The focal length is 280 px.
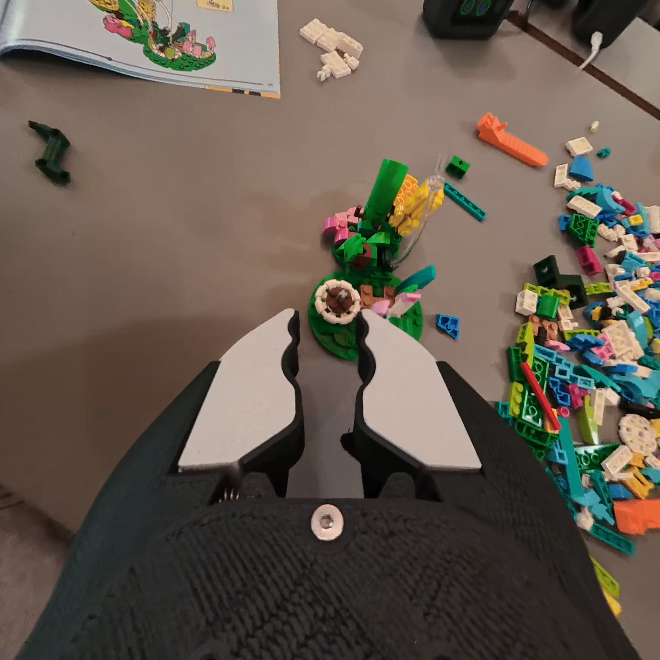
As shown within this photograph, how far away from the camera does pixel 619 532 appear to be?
0.182 metres

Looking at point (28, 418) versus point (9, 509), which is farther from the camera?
point (9, 509)

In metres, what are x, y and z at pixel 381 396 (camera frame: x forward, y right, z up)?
(0.081, 0.015, -0.019)

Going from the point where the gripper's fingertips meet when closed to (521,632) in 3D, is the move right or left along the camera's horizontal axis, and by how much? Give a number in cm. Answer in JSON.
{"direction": "right", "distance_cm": 2.7}

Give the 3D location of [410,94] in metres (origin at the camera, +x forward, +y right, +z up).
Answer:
(0.256, 0.075, 0.218)

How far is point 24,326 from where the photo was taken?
153mm

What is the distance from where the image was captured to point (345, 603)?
41 mm

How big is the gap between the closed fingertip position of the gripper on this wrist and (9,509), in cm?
24.2

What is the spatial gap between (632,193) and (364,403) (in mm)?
381

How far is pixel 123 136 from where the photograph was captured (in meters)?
0.193

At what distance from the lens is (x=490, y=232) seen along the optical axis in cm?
22.9

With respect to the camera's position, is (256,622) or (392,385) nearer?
(256,622)

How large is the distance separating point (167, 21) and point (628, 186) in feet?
1.458

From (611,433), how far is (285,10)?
0.445 meters

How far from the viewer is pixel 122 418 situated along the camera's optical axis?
0.150 m

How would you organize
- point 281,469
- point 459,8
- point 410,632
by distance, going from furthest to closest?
1. point 459,8
2. point 281,469
3. point 410,632

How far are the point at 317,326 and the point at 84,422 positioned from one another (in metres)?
0.135

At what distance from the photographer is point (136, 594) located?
0.137ft

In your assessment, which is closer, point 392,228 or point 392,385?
point 392,385

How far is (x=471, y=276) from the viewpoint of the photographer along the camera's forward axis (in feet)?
0.704

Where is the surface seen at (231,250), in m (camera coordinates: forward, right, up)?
(0.186, -0.066, 0.053)

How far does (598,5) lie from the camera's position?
300 mm

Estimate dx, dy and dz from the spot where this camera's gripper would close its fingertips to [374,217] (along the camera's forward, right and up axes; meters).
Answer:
(0.034, 0.029, 0.064)

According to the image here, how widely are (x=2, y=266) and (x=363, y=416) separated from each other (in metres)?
0.222

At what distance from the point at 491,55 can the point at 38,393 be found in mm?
480

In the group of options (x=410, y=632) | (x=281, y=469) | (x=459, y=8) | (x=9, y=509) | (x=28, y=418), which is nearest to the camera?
(x=410, y=632)

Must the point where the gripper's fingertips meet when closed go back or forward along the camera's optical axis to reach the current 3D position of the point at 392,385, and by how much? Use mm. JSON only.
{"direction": "back", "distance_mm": 60}
